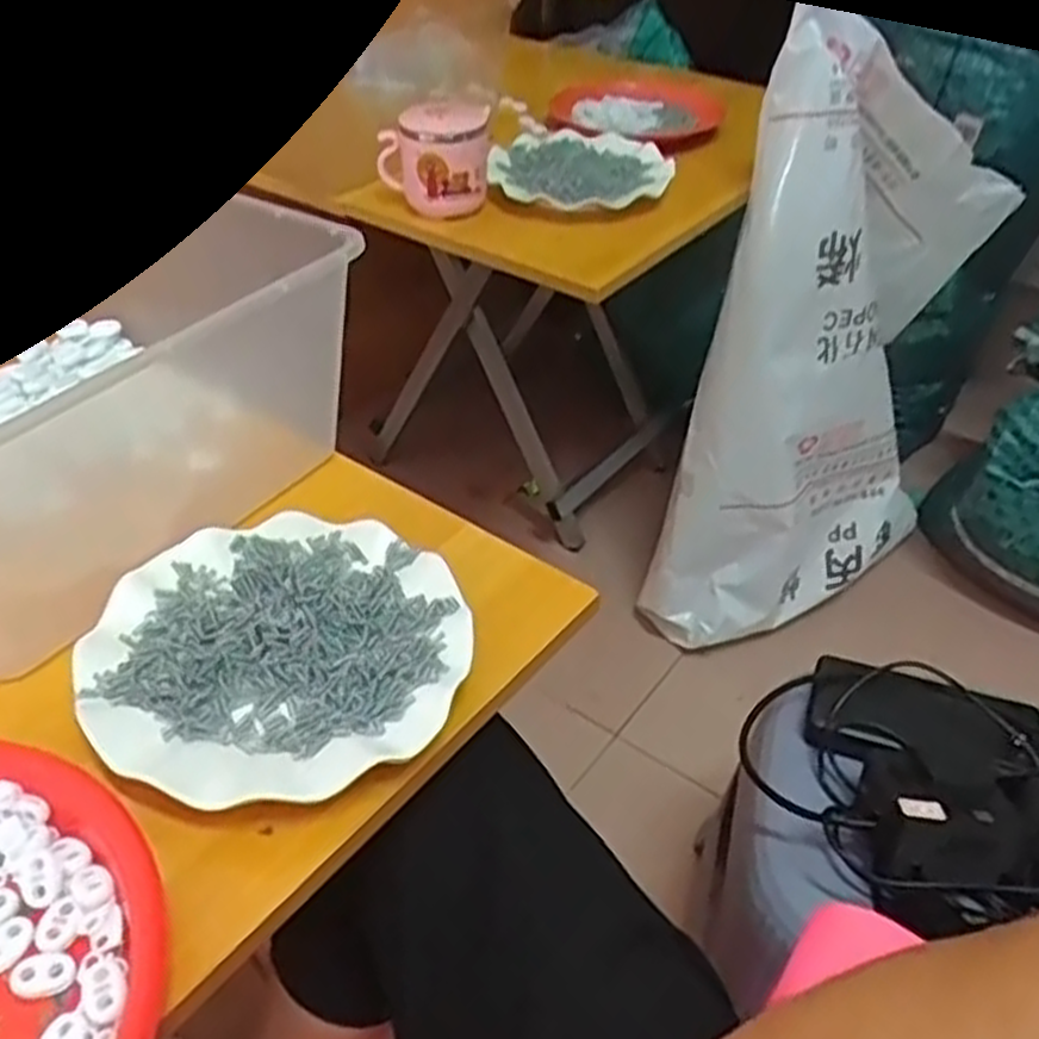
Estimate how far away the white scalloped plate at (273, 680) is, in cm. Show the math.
Edge pixels: (71, 667), (472, 665)
Real size: about 20.0 cm
Size in the image = sqrt((472 - 71)^2 + (667 - 665)^2) = 401 px
Focal length: about 960 px
Depth = focal length * real size / size in the image = 960 * 20.0 / 401 = 47.9 cm
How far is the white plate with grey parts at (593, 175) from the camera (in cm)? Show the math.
Edge pixels: (487, 170), (675, 170)
Real size: about 18.4 cm
Size in the image = 675 - 487 = 188 px
Depth = focal length * real size / size in the image = 960 * 18.4 / 188 = 94.0 cm
